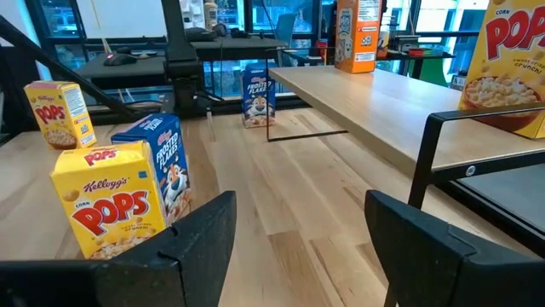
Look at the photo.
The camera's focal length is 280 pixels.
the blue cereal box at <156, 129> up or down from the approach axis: down
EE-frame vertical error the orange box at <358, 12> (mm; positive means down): -110
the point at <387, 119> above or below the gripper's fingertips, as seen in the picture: above
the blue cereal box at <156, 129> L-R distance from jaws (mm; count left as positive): +143
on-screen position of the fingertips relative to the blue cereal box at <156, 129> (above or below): below
